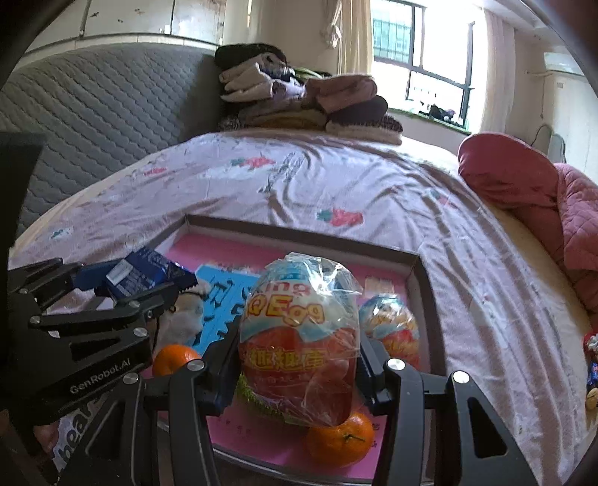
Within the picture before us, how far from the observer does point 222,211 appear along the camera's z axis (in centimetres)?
34.4

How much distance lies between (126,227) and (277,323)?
1.170 feet

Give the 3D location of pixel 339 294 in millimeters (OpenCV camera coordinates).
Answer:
(18, 13, 92)

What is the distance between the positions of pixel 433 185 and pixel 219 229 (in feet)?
1.576

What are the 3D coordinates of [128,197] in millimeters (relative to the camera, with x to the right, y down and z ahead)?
(-365, -140, 384)

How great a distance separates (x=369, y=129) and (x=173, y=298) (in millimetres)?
1107

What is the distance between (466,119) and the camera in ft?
6.728

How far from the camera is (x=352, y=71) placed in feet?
5.572

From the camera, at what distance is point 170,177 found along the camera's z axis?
0.454 m

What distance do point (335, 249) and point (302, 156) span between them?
1.336 feet

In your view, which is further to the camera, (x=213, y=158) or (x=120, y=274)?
(x=213, y=158)

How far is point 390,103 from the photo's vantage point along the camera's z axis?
215.7 centimetres

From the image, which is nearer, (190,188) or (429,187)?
(190,188)

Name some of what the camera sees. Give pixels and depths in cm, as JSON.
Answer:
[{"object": "wrapped toy egg", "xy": [299, 344], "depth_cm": 7.5}, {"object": "pale plush toy", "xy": [183, 318], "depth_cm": 16.1}]

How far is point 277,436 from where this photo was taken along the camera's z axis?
4.56 inches

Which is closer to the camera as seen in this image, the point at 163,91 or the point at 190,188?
the point at 190,188

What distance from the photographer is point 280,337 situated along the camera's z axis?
0.076 metres

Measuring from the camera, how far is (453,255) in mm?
275
